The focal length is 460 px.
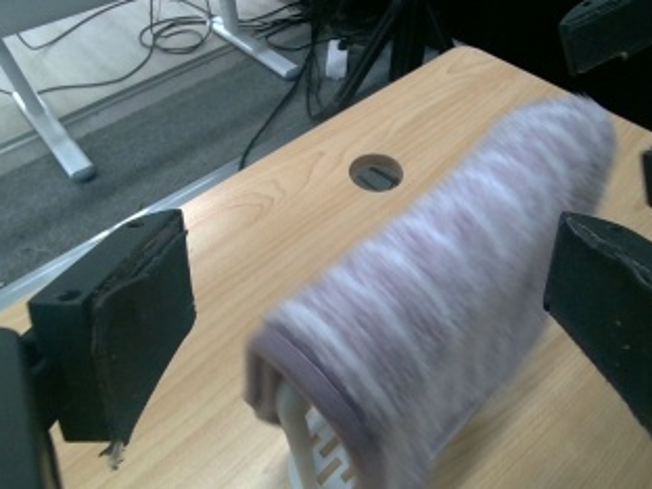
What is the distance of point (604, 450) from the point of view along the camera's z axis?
10.54 inches

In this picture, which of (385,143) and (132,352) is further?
(385,143)

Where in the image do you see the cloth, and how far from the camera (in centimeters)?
(462,285), 11.9 centimeters

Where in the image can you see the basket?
(316, 454)

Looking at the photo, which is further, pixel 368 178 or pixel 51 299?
pixel 368 178

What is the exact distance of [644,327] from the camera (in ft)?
0.232

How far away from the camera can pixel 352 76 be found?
56.42 inches

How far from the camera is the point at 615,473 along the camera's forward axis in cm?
26.0

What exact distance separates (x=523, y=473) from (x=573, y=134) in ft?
0.676

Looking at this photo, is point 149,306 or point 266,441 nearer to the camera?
point 149,306

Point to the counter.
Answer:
[316,201]

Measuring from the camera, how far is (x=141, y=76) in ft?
5.369

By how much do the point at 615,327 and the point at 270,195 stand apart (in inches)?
13.41

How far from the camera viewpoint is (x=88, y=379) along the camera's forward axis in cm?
6.7

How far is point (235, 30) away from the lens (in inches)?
68.62

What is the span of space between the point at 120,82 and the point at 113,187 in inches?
20.84

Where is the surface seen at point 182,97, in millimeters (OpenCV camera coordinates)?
(-487, -503, 1558)

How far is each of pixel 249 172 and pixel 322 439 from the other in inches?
9.60

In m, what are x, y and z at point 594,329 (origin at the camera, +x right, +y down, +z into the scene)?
(0.051, 0.016, 0.084)

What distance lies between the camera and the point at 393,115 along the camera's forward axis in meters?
0.464
